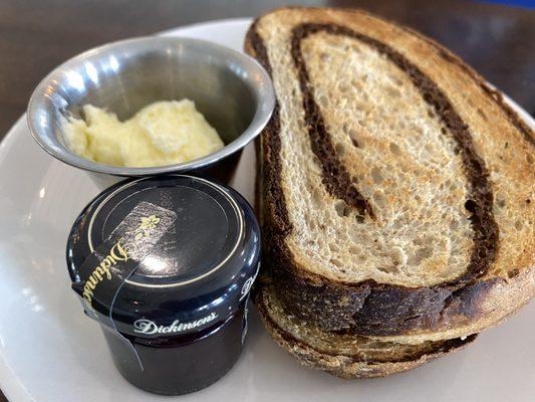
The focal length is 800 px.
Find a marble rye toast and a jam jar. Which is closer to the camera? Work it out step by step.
Marble rye toast: pixel (389, 183), depth ~ 21.2 cm
Jam jar: pixel (168, 277), depth ~ 16.7 cm
Comparison: 16.7 < 21.2
Closer: jam jar
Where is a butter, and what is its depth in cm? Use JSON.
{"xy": [144, 136], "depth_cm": 21.4}
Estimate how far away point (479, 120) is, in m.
0.234
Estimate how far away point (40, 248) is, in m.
0.213
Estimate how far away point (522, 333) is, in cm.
20.2
